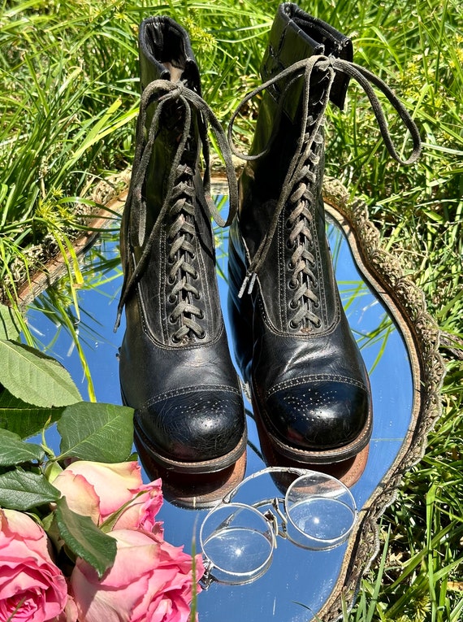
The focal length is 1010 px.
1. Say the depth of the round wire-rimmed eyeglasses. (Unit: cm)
approximately 68.4 centimetres
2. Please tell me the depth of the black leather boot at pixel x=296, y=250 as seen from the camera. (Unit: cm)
approximately 74.4 centimetres
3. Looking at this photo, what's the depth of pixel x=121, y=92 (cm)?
approximately 100.7 centimetres
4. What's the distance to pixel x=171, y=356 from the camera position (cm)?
approximately 71.1 centimetres
